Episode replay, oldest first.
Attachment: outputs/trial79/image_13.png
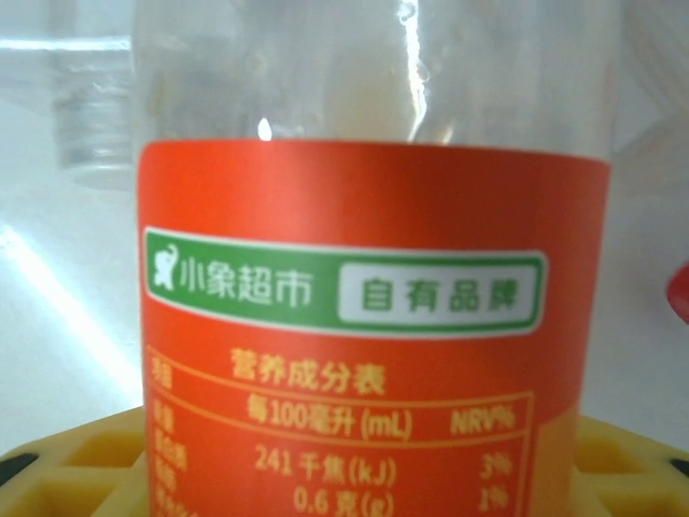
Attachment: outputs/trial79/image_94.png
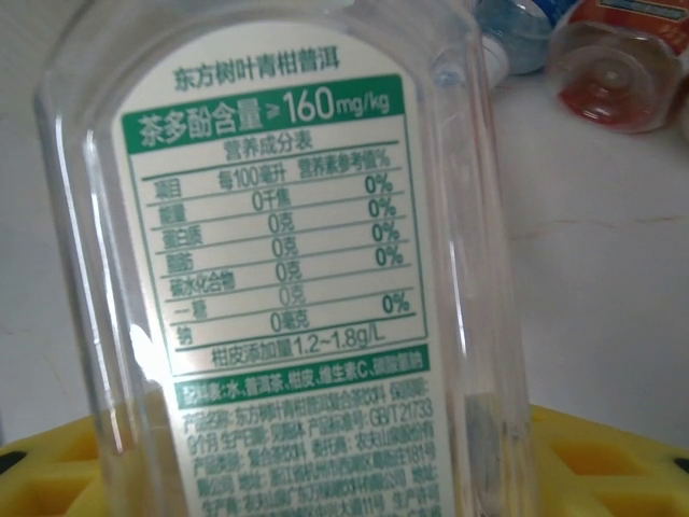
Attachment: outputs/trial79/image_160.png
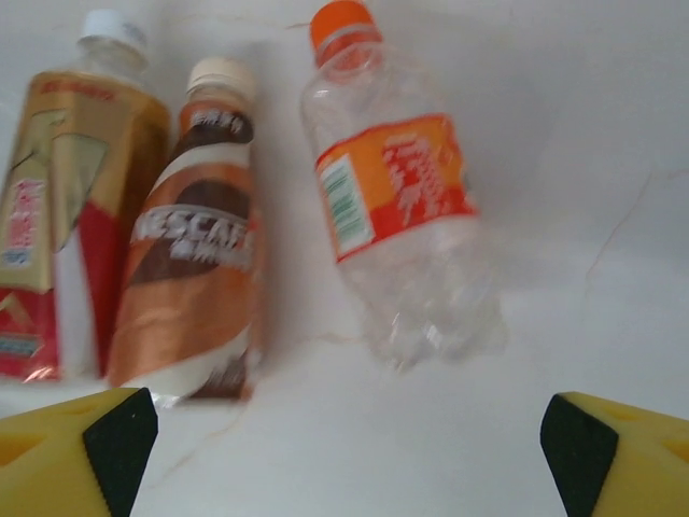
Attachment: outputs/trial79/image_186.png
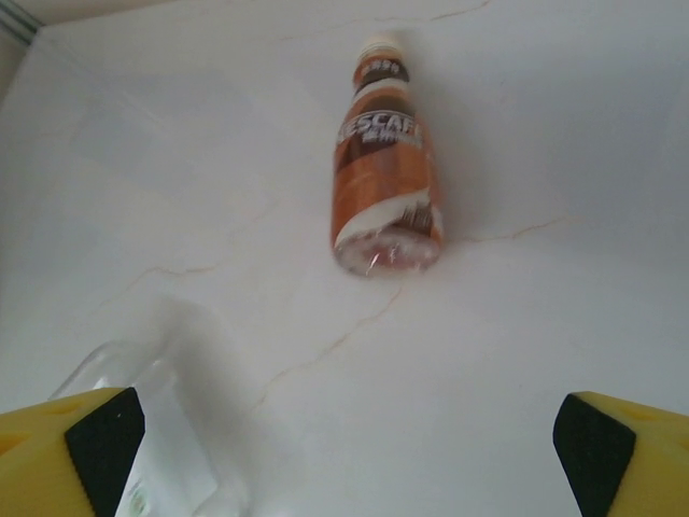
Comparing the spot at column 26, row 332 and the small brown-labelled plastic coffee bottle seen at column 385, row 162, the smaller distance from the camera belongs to the small brown-labelled plastic coffee bottle seen at column 385, row 162.
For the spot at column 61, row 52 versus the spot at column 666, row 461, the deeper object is the spot at column 61, row 52.
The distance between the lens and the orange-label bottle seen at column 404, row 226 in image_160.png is 14.1 cm.
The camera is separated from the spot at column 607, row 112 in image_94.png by 23.0 cm.
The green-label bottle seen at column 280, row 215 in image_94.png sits 4.5 cm from the camera.
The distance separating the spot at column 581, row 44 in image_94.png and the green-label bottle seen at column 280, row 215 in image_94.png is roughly 22.4 cm.
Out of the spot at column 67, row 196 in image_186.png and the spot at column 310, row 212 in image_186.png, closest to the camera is the spot at column 310, row 212 in image_186.png.
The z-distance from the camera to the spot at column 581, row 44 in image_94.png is 20.4 cm.
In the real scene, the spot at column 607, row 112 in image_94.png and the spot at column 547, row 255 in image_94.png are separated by 8.7 cm, point to point.
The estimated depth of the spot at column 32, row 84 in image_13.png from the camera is 14.8 cm.
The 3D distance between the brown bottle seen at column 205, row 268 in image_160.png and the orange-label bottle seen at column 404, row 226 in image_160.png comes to 7.7 cm.
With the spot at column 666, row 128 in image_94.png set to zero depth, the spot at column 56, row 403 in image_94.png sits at 6.9 cm.
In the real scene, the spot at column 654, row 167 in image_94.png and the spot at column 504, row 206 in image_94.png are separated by 7.8 cm, point to point.
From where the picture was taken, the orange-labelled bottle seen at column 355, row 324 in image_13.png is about 4.0 cm away.
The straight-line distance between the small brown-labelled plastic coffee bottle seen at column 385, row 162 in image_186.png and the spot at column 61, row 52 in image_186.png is 54.8 cm.
